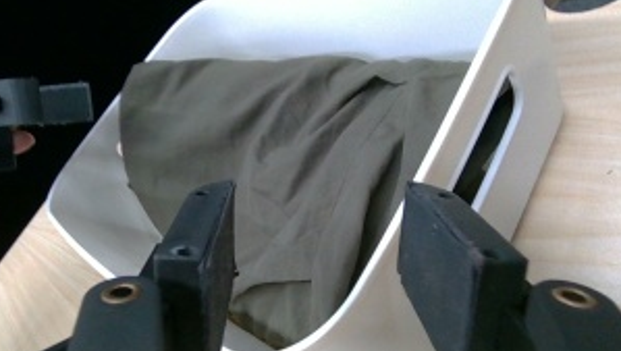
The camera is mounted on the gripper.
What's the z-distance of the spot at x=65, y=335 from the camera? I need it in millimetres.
364 mm
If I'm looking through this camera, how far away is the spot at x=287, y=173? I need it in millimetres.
224 mm
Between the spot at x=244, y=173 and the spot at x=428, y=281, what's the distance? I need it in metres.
0.179 m
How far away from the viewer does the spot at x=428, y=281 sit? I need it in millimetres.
88 mm
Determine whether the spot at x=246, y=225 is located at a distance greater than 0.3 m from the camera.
nope
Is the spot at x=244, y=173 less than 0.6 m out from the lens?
yep
